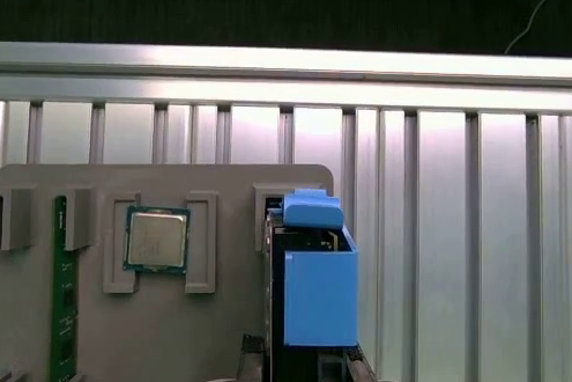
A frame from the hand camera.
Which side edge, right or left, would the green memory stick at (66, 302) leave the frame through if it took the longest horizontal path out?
right
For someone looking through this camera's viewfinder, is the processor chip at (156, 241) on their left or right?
left
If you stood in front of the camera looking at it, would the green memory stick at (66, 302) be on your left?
no
